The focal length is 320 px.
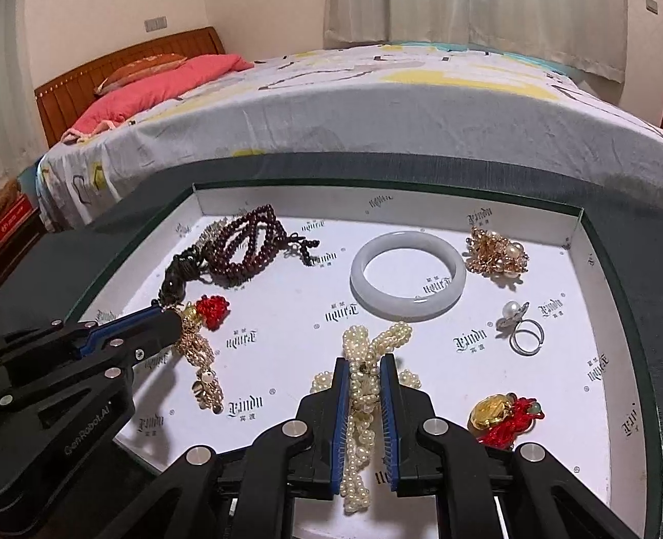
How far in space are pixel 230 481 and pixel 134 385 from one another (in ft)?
0.442

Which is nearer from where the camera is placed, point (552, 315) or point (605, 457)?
point (605, 457)

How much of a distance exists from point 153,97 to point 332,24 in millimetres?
1083

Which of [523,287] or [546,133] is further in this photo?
[546,133]

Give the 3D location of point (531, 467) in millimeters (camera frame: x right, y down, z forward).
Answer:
(45, 46, 51)

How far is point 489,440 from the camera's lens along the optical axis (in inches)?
3.94

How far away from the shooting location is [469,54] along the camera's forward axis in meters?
1.044

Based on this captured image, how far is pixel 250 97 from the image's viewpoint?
458mm

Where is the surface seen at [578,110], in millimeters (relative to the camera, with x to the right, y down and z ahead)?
(289, -202, 256)

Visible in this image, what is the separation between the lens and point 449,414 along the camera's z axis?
0.394ft

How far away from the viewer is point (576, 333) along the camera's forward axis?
133 millimetres

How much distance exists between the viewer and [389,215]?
224 mm

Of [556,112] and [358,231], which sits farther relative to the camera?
[556,112]

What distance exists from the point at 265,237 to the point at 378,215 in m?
0.083

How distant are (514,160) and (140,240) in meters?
0.398

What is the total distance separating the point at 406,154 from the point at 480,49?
144.8 cm

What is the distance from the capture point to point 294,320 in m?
0.175

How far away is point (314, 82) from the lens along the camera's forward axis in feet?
1.541

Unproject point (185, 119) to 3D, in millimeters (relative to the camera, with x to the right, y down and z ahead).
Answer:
(-278, -280, 494)

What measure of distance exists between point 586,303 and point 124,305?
32.4cm

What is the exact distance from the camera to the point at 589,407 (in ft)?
0.335

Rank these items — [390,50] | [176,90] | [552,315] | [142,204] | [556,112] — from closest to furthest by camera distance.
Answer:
[552,315] < [556,112] < [142,204] < [176,90] < [390,50]

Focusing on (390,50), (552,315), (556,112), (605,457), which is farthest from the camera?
(390,50)
